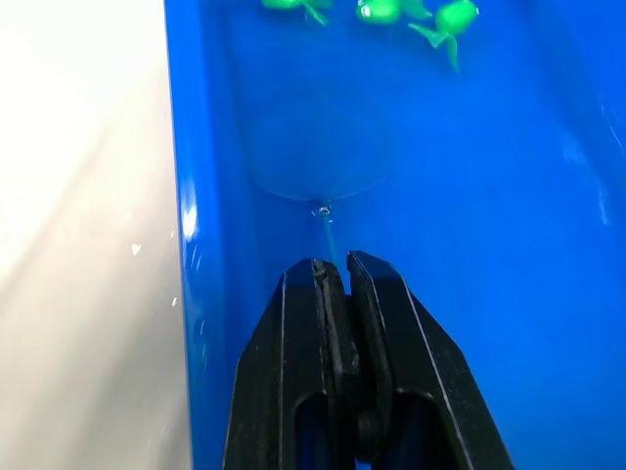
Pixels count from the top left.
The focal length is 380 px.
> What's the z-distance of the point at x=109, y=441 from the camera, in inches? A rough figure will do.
Around 6in.
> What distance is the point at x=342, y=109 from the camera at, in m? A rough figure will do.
Around 0.18m.
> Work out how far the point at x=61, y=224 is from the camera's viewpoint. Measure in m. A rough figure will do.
Around 0.17m.
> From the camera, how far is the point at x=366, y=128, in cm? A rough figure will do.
Around 17cm.
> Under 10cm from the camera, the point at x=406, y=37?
No.
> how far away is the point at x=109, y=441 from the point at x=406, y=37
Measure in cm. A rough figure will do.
Around 23cm.
